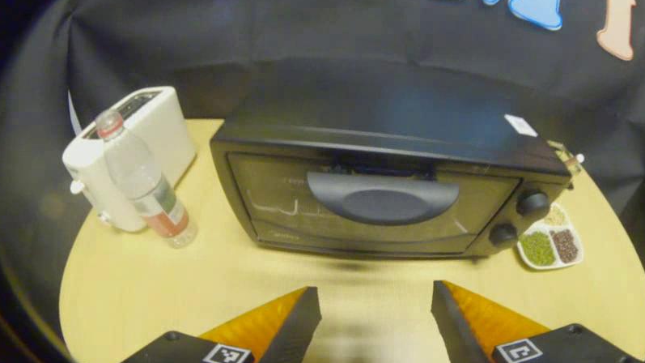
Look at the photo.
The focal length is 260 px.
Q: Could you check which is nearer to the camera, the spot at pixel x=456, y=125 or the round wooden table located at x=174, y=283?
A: spot at pixel x=456, y=125
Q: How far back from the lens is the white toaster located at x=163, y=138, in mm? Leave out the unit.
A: 362
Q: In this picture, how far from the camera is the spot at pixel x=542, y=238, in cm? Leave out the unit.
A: 28.6
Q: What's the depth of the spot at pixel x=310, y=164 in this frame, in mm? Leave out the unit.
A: 179
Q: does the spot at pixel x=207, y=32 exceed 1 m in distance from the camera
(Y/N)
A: N.
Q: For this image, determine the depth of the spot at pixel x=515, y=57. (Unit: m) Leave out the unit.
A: 0.399
